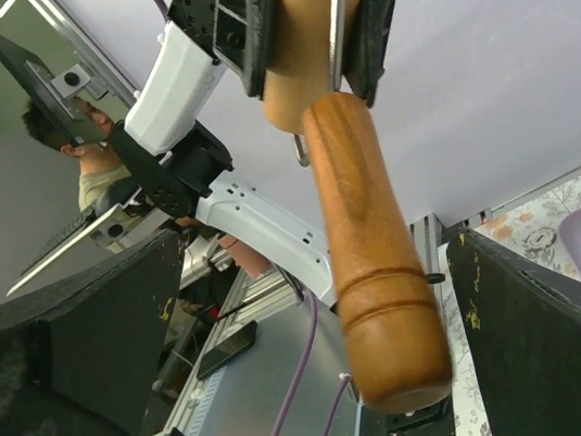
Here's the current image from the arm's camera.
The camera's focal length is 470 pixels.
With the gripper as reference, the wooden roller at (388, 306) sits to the right.
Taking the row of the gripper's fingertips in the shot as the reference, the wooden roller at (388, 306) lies below it.
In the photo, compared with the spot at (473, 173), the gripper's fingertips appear lower.
